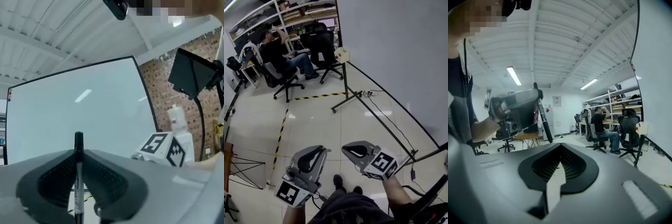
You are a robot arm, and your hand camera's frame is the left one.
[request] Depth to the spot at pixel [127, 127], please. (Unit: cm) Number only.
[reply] 69.2
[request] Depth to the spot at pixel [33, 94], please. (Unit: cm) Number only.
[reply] 67.0
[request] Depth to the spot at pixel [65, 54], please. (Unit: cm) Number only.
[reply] 178.7
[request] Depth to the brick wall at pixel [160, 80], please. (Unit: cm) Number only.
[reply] 229.8
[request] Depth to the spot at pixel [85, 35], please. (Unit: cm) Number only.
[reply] 157.1
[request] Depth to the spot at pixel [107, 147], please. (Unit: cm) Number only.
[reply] 66.6
